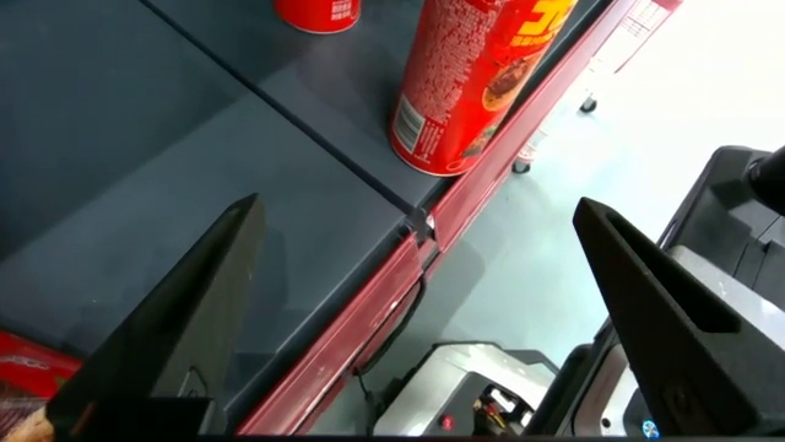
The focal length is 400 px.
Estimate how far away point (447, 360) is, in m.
0.956
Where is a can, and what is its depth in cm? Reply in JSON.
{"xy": [483, 38], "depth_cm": 17.8}
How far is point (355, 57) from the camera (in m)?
0.302
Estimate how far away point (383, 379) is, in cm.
105.8
